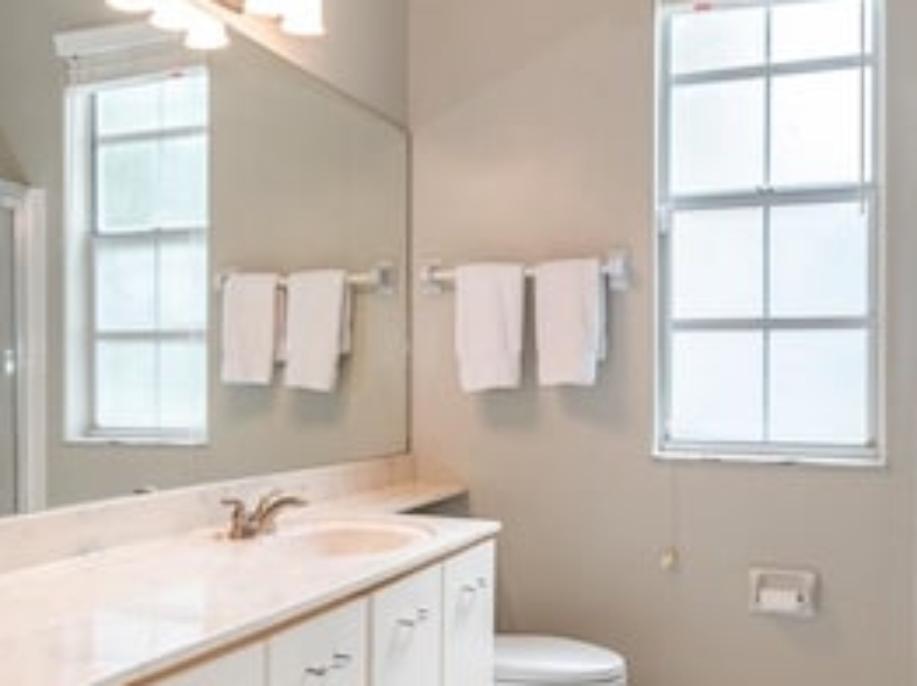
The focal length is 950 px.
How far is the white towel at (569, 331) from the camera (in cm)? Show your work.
Edge pixels: (568, 258), (572, 388)
Physical size ≈ 38.3 cm
Size in pixels = √((572 − 568)² + (388 − 258)²) = 130 px
Depth = focal length × physical size ÷ size in pixels = 950 × 38.3 ÷ 130 = 279.9 cm
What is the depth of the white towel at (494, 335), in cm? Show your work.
Edge pixels: (489, 262), (489, 392)
Physical size ≈ 39.4 cm
Size in pixels = 392 − 262 = 130 px
Depth = focal length × physical size ÷ size in pixels = 950 × 39.4 ÷ 130 = 287.9 cm
